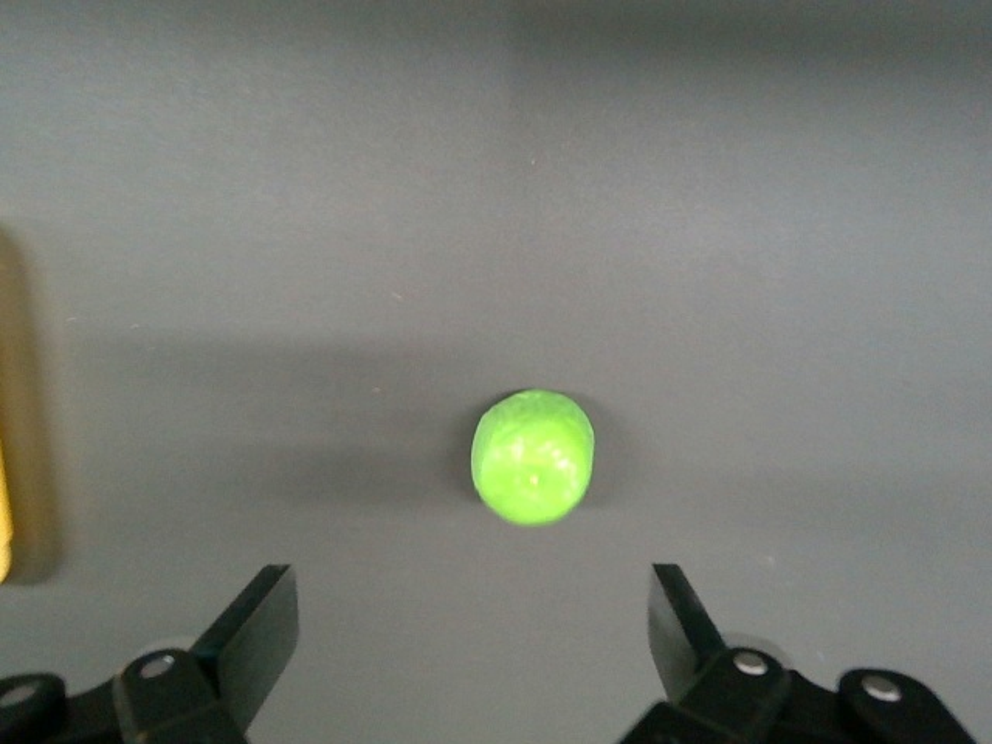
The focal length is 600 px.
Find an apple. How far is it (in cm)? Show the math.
Position in the image: (530, 458)
Opposite edges: (533, 389), (533, 526)
Size in the image = 526 − 389 = 137 px
Physical size ≈ 7.8 cm
Distance from the camera = focal length × physical size ÷ size in the image = 600 × 7.8 ÷ 137 = 34.2 cm
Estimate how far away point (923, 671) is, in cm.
41.0
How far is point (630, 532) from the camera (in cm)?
39.6
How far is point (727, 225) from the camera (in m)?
0.351
